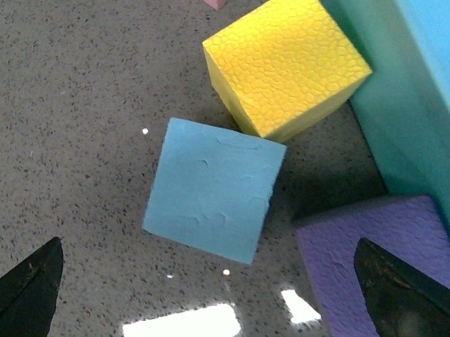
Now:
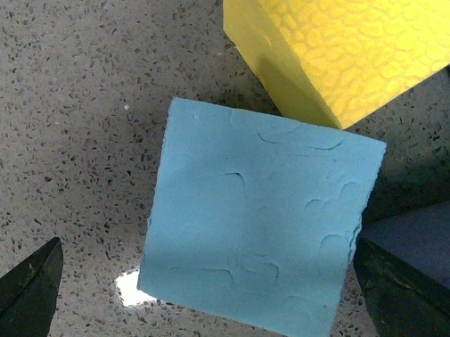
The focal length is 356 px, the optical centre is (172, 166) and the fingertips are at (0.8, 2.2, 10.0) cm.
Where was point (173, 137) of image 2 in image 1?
[169, 139]
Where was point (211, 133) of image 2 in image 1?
[191, 137]
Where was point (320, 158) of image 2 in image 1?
[250, 153]
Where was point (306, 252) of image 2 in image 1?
[241, 207]
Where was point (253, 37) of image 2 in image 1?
[223, 88]
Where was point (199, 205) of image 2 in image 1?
[182, 178]
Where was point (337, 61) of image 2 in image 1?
[258, 101]
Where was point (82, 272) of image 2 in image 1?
[104, 243]
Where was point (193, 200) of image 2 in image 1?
[179, 175]
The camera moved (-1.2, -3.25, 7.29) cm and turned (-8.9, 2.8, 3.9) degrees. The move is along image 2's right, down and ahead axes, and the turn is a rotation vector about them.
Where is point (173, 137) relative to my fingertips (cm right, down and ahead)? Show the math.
In image 1: (169, 139)
Lens distortion: small
Corrected for the turn = (169, 139) rotated by (8.9, -2.8, -3.9) degrees = (147, 83)
Disparity in y = 83 - 137 = -54 px
Pixels from centre = 83 - 166 = -83 px
Depth = (focal length * move down - pixels from centre * move ahead) / disparity = (356 * (-3.25) - (-83) * 7.29) / (-54) = (-1157 - (-605.07)) / (-54) = -551.93 / (-54) = 10.2 cm
Right of the camera = (x - centre x) * depth / focal length = (173 - 172) * 10.2 / 356 = 0.0 cm
Down from the camera = (y - centre y) * depth / focal length = (137 - 166) * 10.2 / 356 = -0.8 cm
Offset = (right, down, depth) - fingertips = (0.0, -0.8, 10.2) - (0.8, 2.2, 10.0) = (-0.8, -3.0, 0.2) cm
Would closing now pinch that exact spot? no
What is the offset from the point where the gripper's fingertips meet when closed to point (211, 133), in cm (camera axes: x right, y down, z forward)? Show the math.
In image 1: (191, 137)
Lens distortion: small
Corrected for the turn = (191, 137) rotated by (8.9, -2.8, -3.9) degrees = (170, 80)
Disparity in y = 80 - 133 = -53 px
Pixels from centre = 80 - 166 = -86 px
Depth = (focal length * move down - pixels from centre * move ahead) / disparity = (356 * (-3.25) - (-86) * 7.29) / (-53) = (-1157 - (-626.94)) / (-53) = -530.06 / (-53) = 10.0 cm
Right of the camera = (x - centre x) * depth / focal length = (211 - 172) * 10.0 / 356 = 1.1 cm
Down from the camera = (y - centre y) * depth / focal length = (133 - 166) * 10.0 / 356 = -0.9 cm
Offset = (right, down, depth) - fingertips = (1.1, -0.9, 10.0) - (0.8, 2.2, 10.0) = (0.3, -3.1, 0.0) cm
Would closing now pinch that exact spot? no
